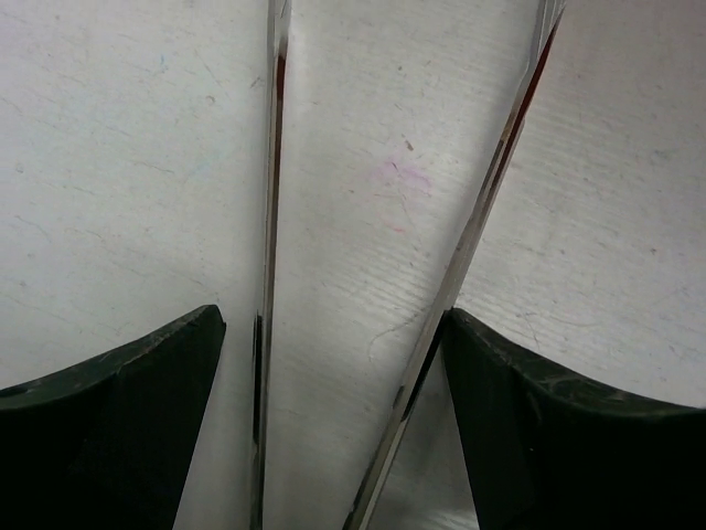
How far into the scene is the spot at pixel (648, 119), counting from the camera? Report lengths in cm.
16.7 cm
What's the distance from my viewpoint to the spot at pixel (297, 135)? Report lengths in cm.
16.9 cm
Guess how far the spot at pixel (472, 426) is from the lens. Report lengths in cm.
11.5 cm
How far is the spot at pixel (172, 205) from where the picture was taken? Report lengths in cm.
16.5 cm
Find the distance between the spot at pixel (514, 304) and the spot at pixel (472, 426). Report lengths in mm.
56 mm
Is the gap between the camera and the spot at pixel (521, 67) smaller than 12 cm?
no
